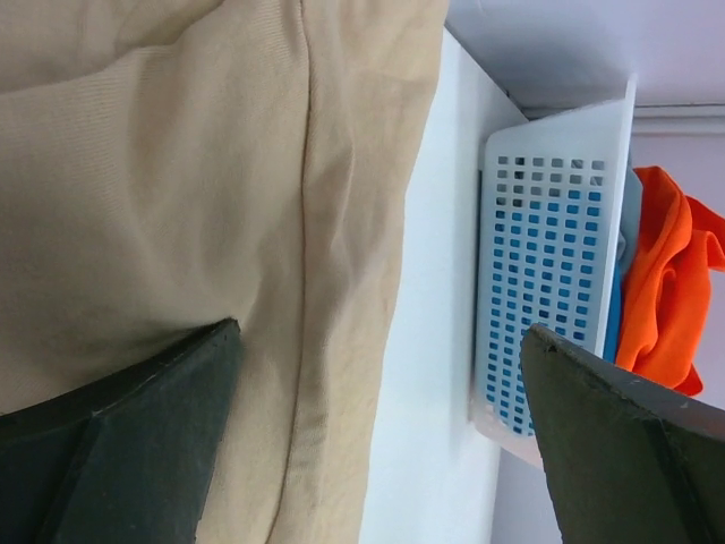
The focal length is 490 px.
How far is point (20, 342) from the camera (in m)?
0.10
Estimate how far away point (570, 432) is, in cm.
10.8
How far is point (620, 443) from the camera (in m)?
0.09
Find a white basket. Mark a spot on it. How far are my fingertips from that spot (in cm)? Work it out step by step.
Where the fingertips would meet: at (374, 335), depth ~ 14.9 cm
White basket: at (554, 169), depth ~ 34.3 cm
Forward = object depth - fingertip depth = 34.3 - 14.9 = 19.4 cm
Right of the fingertips ~ 12.7 cm
Down from the fingertips ~ -9.1 cm
Straight-line distance = sqrt(forward**2 + right**2 + down**2) = sqrt(19.4**2 + 12.7**2 + (-9.1)**2) = 24.9 cm
